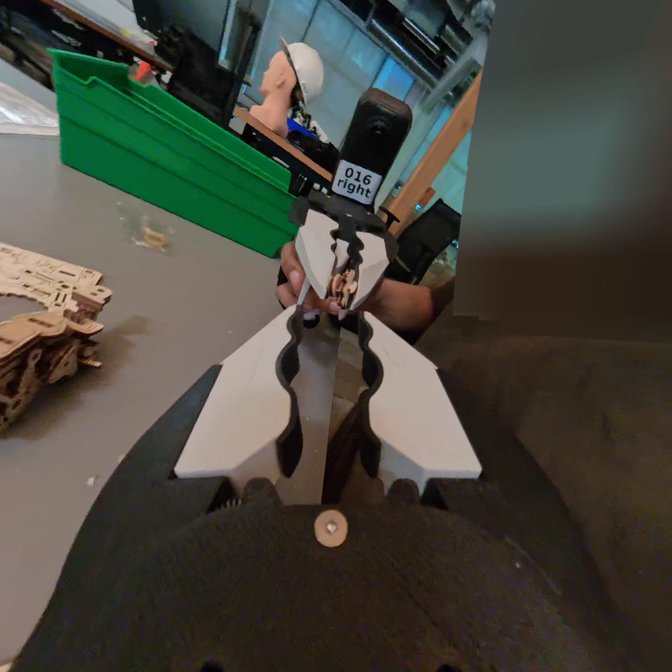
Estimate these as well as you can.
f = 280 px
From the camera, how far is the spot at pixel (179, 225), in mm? 372 mm
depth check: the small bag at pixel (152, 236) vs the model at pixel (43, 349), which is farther the small bag
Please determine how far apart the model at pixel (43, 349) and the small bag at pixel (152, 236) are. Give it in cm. 21.6 cm
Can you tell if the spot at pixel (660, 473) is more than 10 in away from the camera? no
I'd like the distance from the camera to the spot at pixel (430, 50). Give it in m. 4.178 m
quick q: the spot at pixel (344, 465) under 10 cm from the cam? no
